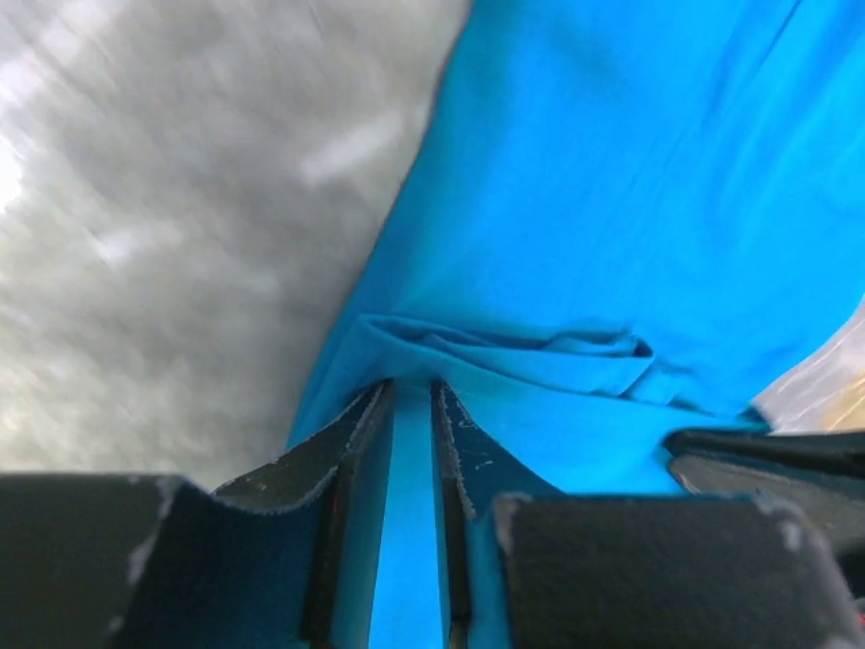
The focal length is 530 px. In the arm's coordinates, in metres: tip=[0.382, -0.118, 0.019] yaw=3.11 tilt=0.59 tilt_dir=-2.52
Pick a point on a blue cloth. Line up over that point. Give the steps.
Blue cloth: pixel (623, 239)
Where the gripper would land: (404, 384)
Gap right in the image ≈ 0.078 m
Gap up in the image ≈ 0.029 m
Image right, in the arm's axes = (cos(yaw), sin(yaw)) = (cos(3.11), sin(3.11)) = (-1.000, 0.032)
Image up, in the arm's axes = (-sin(yaw), cos(yaw)) = (-0.032, -1.000)
Move = gap right × image right + gap up × image up = 0.078 × (-1.000, 0.032) + 0.029 × (-0.032, -1.000) = (-0.079, -0.027) m
Goal = tip + move = (0.382, -0.118) + (-0.079, -0.027) = (0.303, -0.145) m
Length of the move = √((-0.079)² + (-0.027)²) = 0.083 m
Already lined up (within 0.02 m)? 0.083 ≥ 0.02, so no
